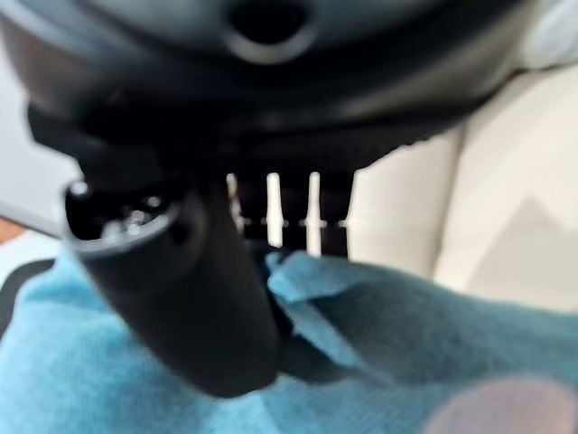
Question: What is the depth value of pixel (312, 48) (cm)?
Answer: 4.6

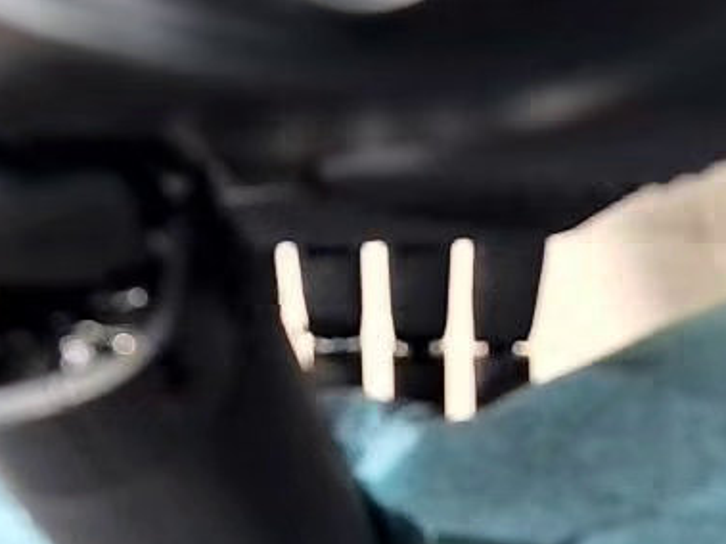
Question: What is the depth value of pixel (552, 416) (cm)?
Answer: 11.8

